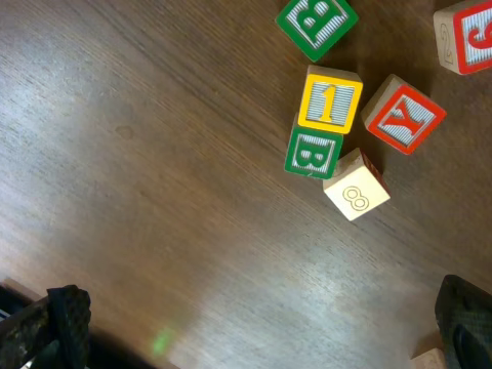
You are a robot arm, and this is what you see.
**Suppose the picture is shown in a mirror. Does the yellow cube at (332, 86) then appear on the left?**
yes

**Reading the picture upward from its lower edge, which comes last, the green cube at (315, 145) or the yellow cube at (332, 86)?**
the yellow cube

